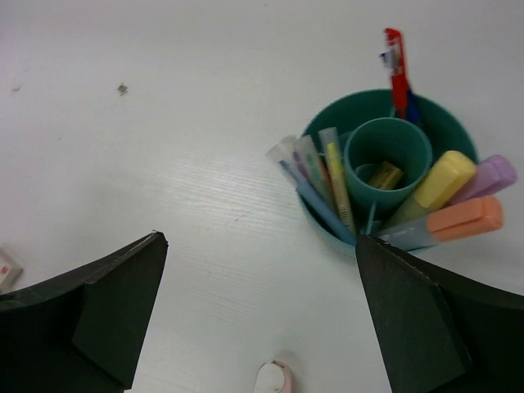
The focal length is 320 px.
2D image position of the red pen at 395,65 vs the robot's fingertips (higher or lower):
Higher.
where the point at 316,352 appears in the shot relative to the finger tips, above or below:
Below.
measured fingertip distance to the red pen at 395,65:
19.1cm.
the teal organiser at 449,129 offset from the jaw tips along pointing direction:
14.4cm.
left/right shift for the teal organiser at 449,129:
Right: 16.4cm.
